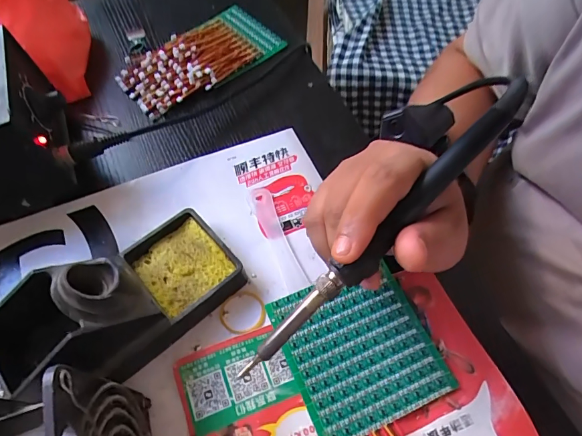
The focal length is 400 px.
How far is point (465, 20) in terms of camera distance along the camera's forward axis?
2.409 ft

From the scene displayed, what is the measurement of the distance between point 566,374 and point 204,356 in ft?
0.83

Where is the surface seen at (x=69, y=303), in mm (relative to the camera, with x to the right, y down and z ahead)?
(-120, 46, 215)

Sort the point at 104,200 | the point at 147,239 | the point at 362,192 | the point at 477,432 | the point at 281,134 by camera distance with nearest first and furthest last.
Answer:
1. the point at 362,192
2. the point at 477,432
3. the point at 147,239
4. the point at 104,200
5. the point at 281,134

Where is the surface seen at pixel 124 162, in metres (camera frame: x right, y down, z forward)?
(-0.150, -0.050, 0.359)

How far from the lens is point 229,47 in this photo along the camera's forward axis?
1.375 feet

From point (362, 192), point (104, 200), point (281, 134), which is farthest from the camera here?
point (281, 134)

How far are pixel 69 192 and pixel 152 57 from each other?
167 mm

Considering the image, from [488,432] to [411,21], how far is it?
0.69 meters

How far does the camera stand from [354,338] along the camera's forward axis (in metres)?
0.27

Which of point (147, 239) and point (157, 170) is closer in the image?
point (147, 239)

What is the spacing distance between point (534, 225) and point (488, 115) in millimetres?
170

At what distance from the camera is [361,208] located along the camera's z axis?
0.600 feet

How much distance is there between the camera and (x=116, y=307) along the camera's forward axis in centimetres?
23.0

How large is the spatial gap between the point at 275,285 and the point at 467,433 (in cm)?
15.6

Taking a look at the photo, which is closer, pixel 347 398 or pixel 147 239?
pixel 347 398

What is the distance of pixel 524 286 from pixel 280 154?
229mm

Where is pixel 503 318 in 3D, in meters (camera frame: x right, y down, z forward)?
(0.174, 0.082, 0.325)

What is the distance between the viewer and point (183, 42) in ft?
1.35

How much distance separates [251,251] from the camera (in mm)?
314

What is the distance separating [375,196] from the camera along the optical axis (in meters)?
0.18

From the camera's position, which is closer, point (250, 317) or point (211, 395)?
point (211, 395)

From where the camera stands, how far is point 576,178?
286mm
